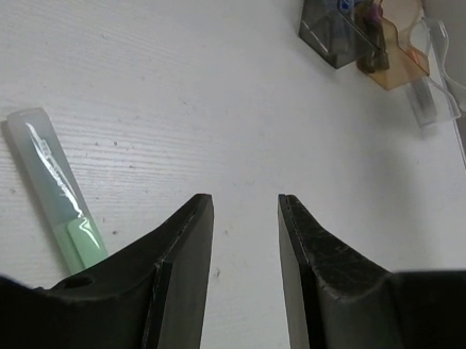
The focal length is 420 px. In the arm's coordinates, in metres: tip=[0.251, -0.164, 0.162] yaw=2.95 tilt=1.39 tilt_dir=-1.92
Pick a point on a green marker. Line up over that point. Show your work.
Green marker: pixel (81, 245)
Going straight down, the gripper lands at: (83, 264)
Offset right in the image: about -0.006 m
Offset up in the image: about 0.010 m
Image right, in the arm's axes = (cos(yaw), sin(yaw)) = (cos(2.95), sin(2.95)) = (-0.982, 0.190)
Image up, in the arm's axes = (-sin(yaw), cos(yaw)) = (-0.190, -0.982)
Move = offset right * image right + offset up * image up = -0.006 * (-0.982, 0.190) + 0.010 * (-0.190, -0.982) = (0.004, -0.011) m
Target = tip + move = (0.251, -0.164) + (0.004, -0.011) = (0.255, -0.175) m
Length of the move = sqrt(0.004^2 + (-0.011)^2) = 0.012 m
Lined up before the move (within 0.02 m)? 0.012 < 0.02, so yes
